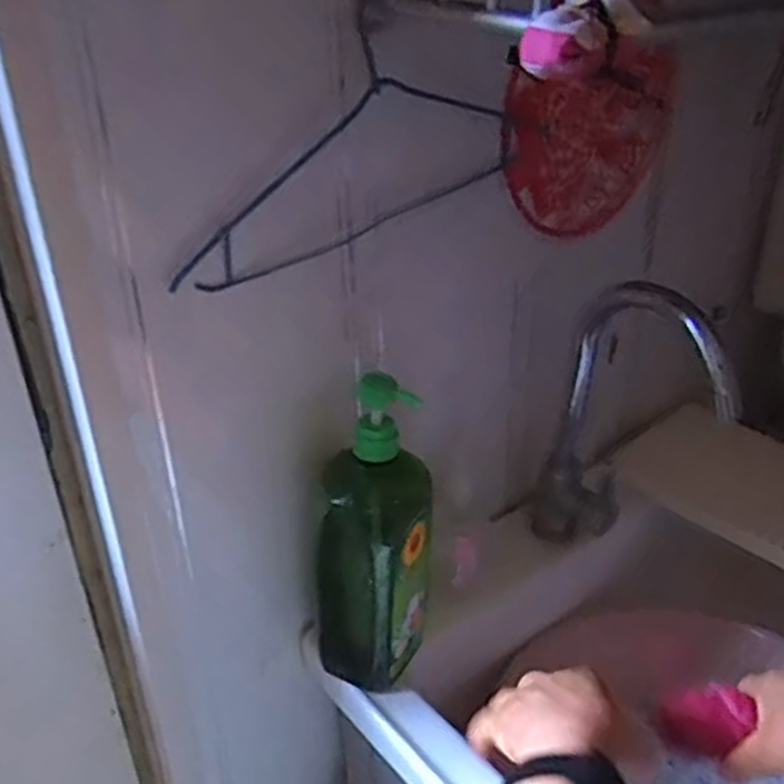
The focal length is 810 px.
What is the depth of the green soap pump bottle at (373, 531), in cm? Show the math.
Edges: (381, 371), (363, 689)
Actual size ≈ 26.3 cm
Apparent size = √((381 - 363)² + (689 - 371)²) = 319 px
Distance = focal length · actual size / apparent size = 810 · 26.3 / 319 = 66.8 cm
